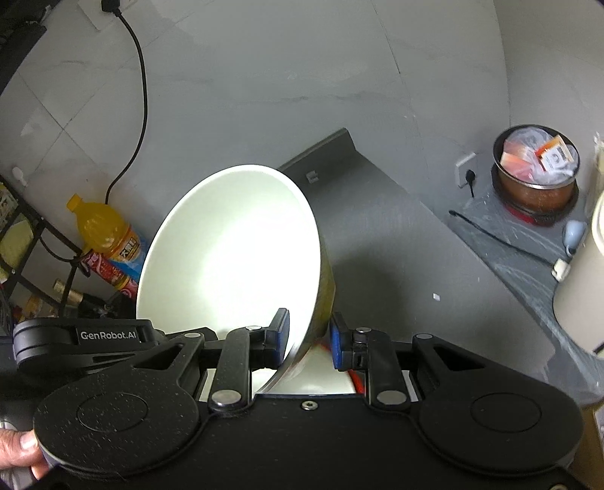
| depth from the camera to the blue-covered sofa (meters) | blue-covered sofa not found |
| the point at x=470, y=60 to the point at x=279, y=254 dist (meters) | 0.666 |
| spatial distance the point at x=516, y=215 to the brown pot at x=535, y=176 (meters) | 0.117 |
